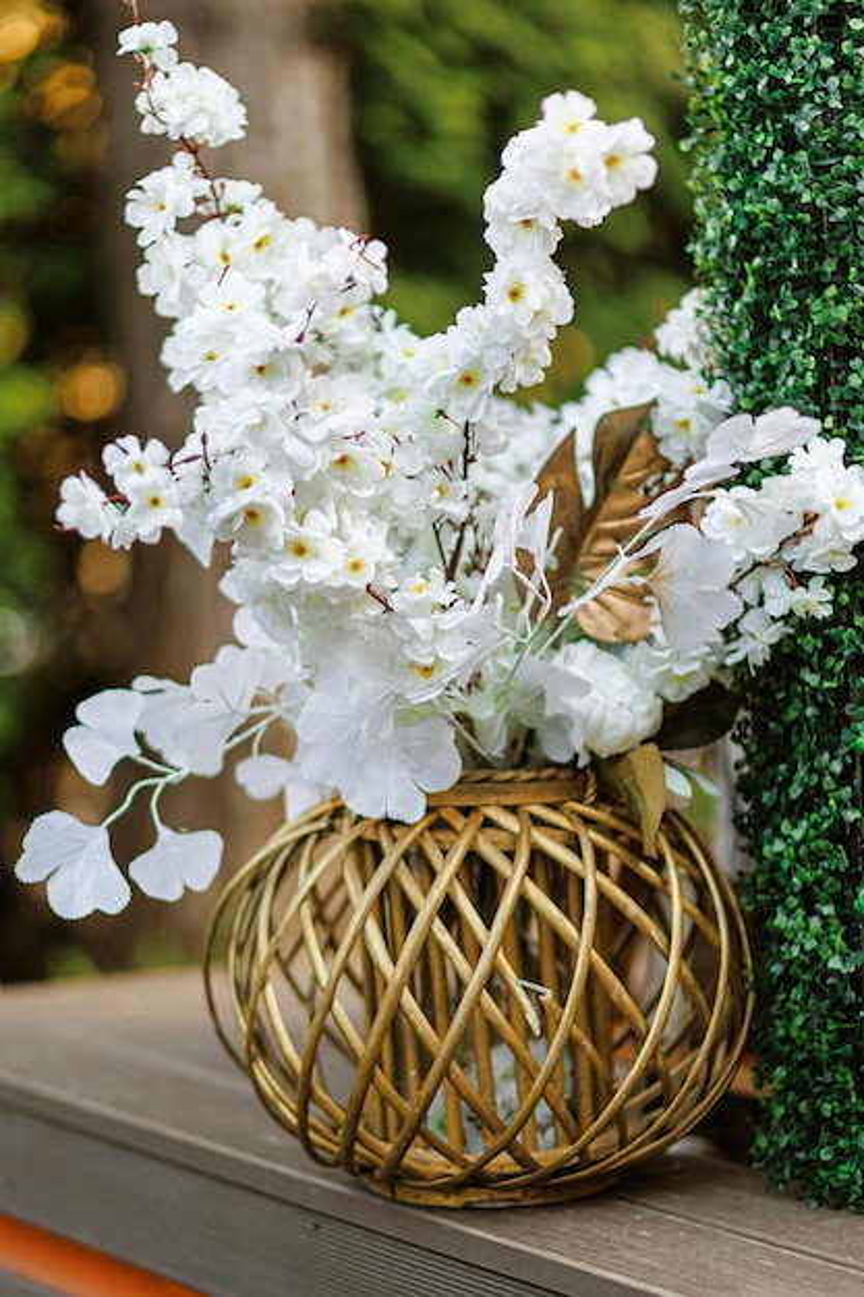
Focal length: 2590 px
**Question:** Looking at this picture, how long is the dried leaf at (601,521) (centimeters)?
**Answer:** roughly 13.2 centimeters

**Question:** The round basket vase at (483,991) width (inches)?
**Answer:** roughly 11.7 inches

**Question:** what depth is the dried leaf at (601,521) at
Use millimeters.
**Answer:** roughly 1493 millimeters

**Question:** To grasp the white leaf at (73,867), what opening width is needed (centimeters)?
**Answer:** roughly 6.6 centimeters

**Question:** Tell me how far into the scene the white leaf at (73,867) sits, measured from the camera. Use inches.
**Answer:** roughly 55.7 inches

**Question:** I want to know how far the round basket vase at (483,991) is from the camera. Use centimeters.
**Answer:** roughly 136.7 centimeters

